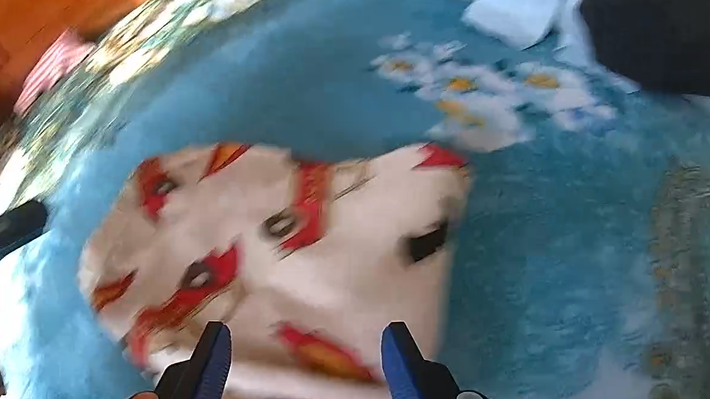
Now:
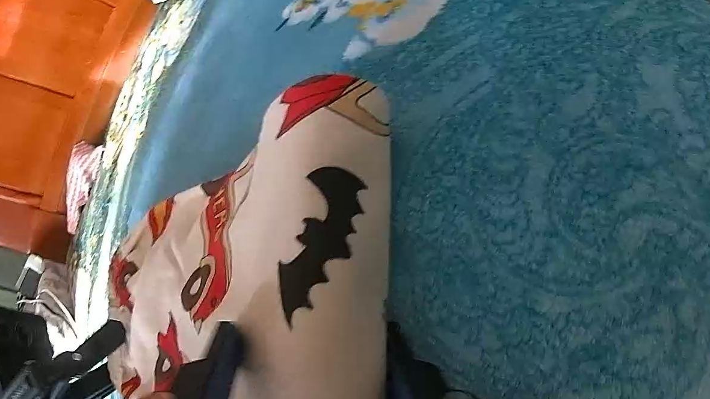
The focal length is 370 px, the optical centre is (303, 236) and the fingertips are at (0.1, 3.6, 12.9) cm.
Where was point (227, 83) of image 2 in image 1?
[293, 79]
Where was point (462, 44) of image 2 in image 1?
[510, 176]
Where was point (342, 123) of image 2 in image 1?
[453, 181]
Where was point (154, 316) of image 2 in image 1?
[212, 234]
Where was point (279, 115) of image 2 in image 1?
[418, 155]
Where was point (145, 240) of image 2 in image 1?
[198, 166]
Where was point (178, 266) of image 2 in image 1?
[253, 203]
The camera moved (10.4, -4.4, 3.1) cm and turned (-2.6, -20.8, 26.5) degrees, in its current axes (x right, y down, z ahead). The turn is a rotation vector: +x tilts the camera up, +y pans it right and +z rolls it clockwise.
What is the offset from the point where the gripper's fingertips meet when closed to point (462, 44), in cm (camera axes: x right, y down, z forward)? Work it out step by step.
Same point in image 1: (510, 176)
Lens distortion: too large to triangulate
Depth by eye ≈ 12.1 cm
Right of the camera ≈ 6.2 cm
Down from the camera ≈ -7.5 cm
Offset = (right, down, depth) - fingertips = (6.2, -7.5, 12.1) - (0.1, 3.6, 12.9) = (6.1, -11.1, -0.8) cm
Is that point where the fingertips would close? no
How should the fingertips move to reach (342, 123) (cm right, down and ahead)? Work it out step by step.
Same point in image 1: (453, 181)
Lens distortion: small
Corrected for the turn = (453, 181) rotated by (2.6, 20.8, -26.5) degrees = (583, 36)
Parallax in x = 583 - 342 = 241 px
Pixels from centre = 583 - 303 = 280 px
Depth = (focal length * move right - pixels from centre * move ahead) / parallax = (370 * 10.4 - 280 * 3.1) / 241 = (3848 - 868) / 241 = 2980 / 241 = 12.4 cm
Right of the camera = (x - centre x) * depth / focal length = (342 - 303) * 12.4 / 370 = 1.3 cm
Down from the camera = (y - centre y) * depth / focal length = (123 - 236) * 12.4 / 370 = -3.8 cm
Offset = (right, down, depth) - fingertips = (1.3, -3.8, 12.4) - (0.1, 3.6, 12.9) = (1.2, -7.4, -0.5) cm
Is that point where the fingertips would close? no
